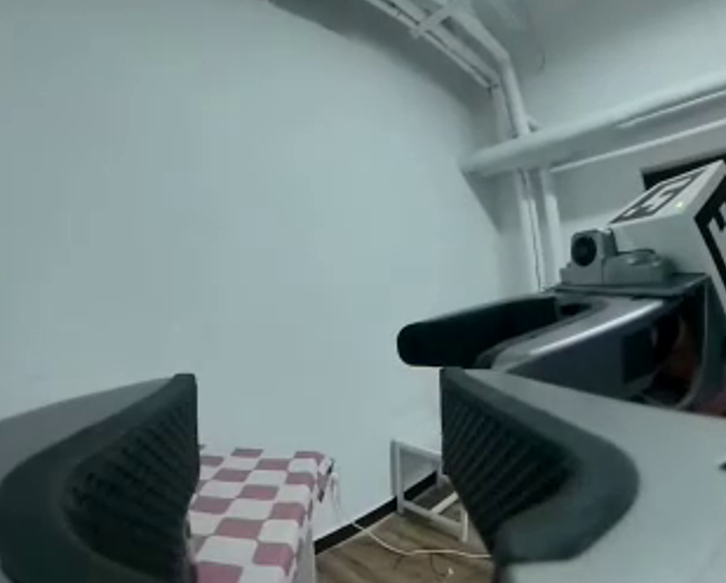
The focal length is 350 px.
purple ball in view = no
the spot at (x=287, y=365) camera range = 1.42m
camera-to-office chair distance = not in this picture
